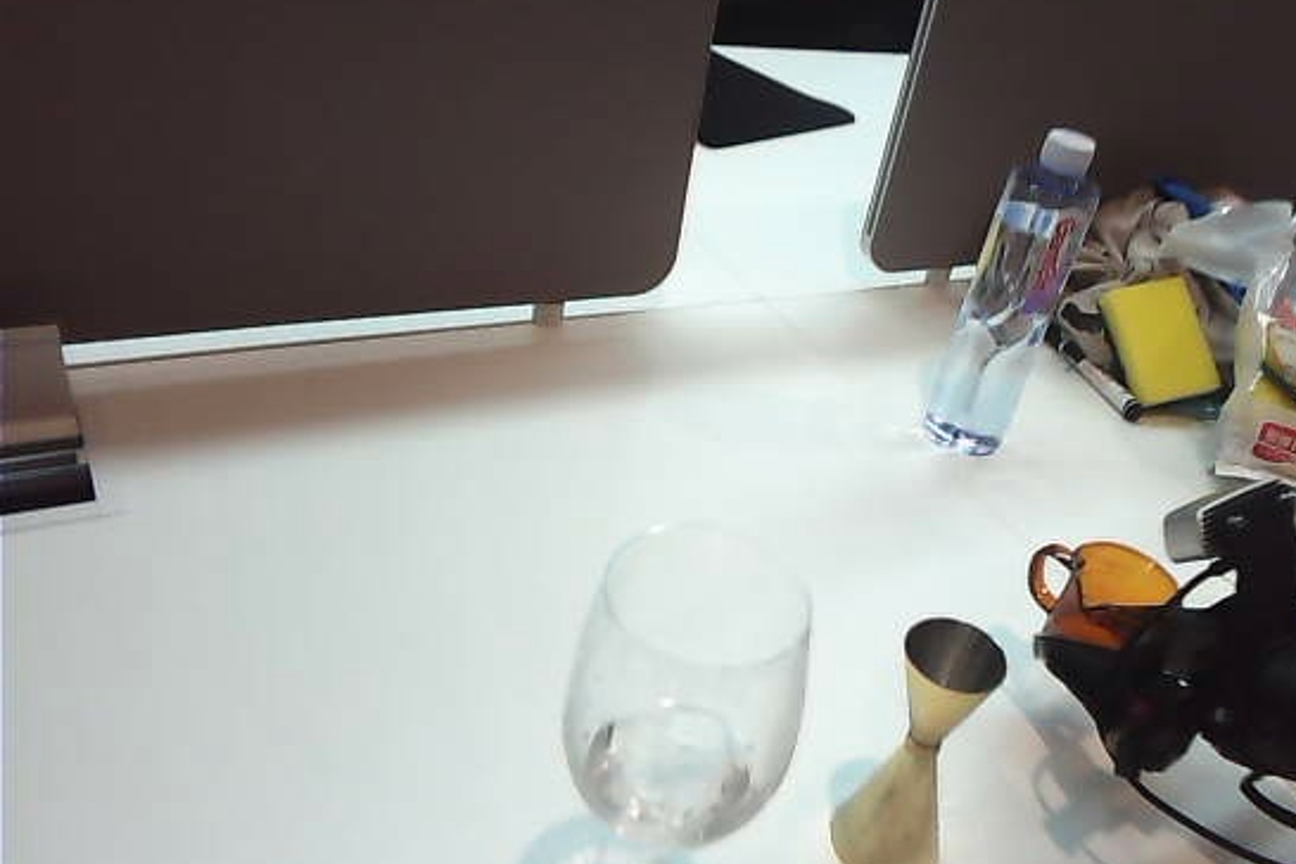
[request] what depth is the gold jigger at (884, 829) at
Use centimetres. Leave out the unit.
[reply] 48.4
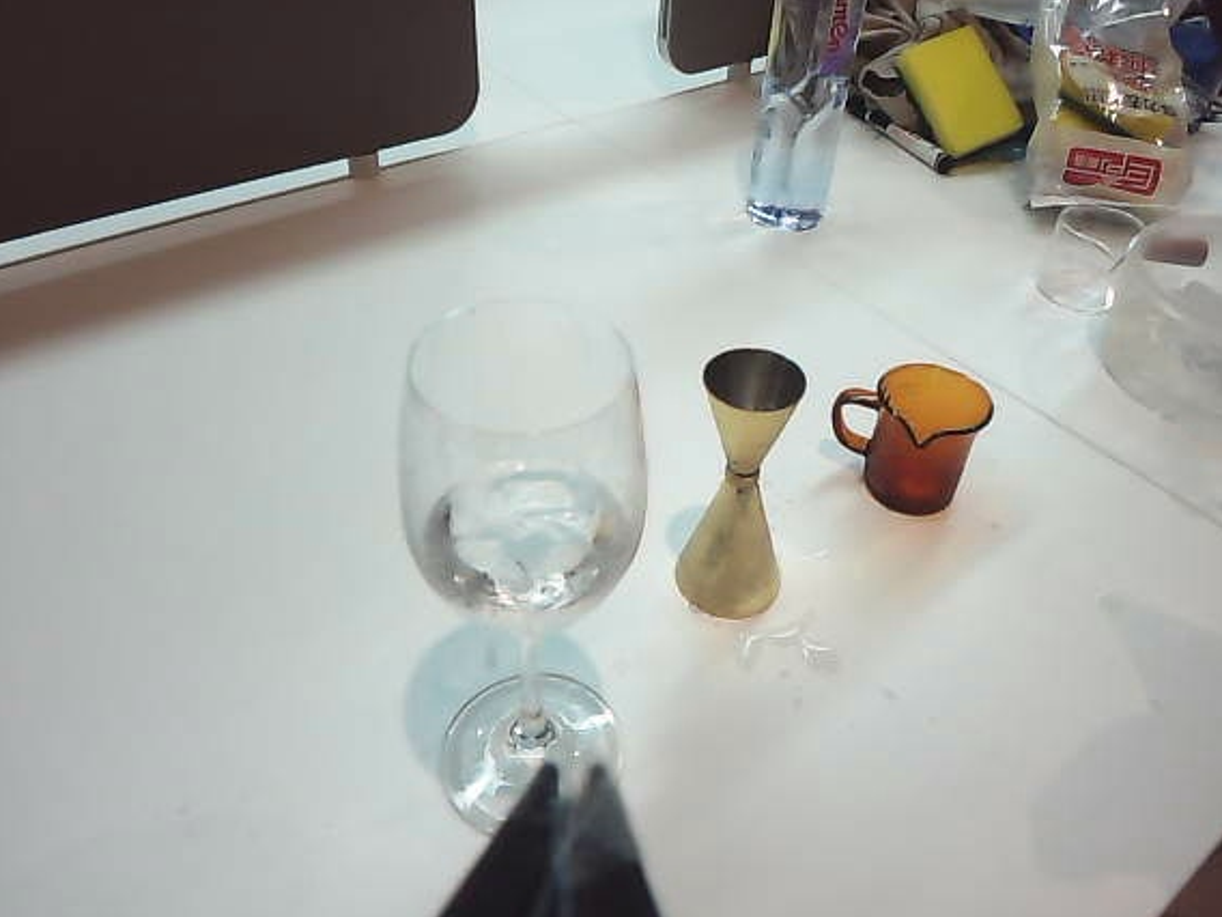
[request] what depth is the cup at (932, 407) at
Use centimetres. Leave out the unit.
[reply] 52.2
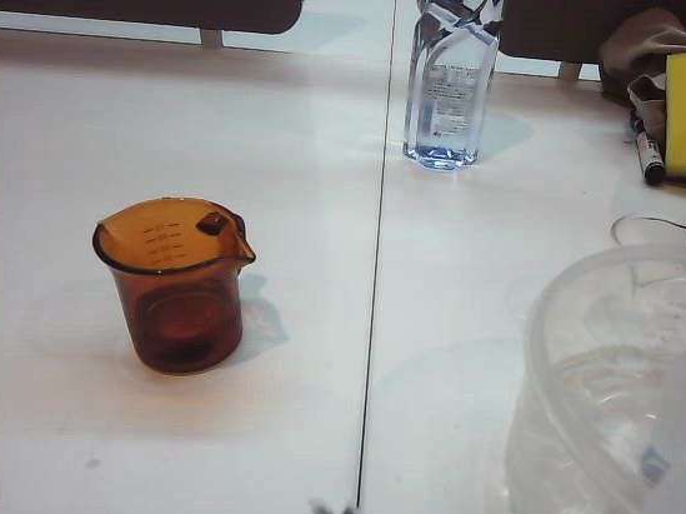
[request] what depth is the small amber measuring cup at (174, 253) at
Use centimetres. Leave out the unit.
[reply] 27.1
